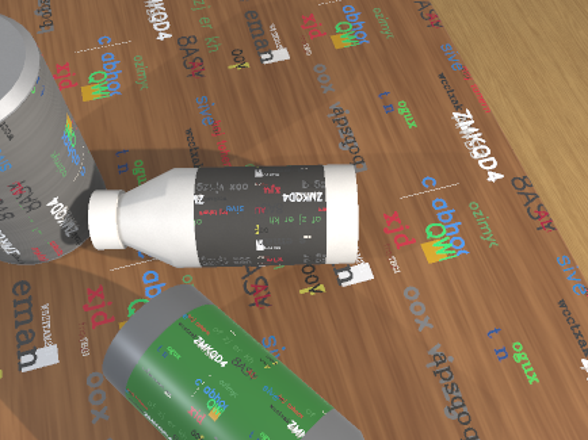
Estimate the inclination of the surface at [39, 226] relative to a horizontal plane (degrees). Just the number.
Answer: 90
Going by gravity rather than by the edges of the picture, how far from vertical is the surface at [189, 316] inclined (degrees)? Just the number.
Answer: 63
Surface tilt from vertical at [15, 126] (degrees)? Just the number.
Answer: 0
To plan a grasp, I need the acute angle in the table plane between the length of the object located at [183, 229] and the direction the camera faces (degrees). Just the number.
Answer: 89
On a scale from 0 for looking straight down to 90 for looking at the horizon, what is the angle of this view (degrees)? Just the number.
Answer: 31
